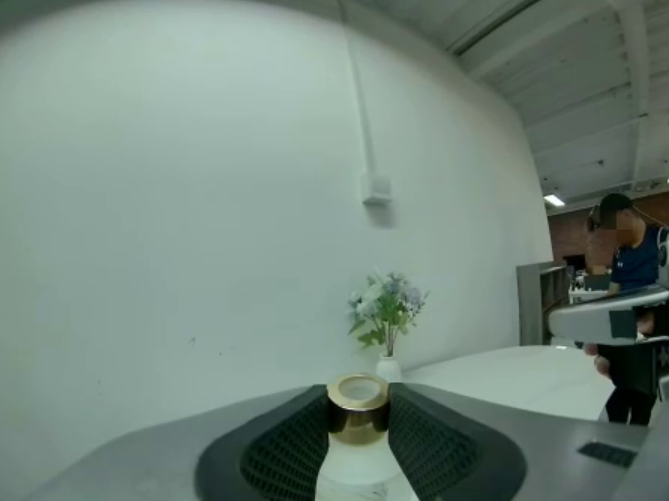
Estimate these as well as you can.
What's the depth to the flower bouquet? 49.8 cm
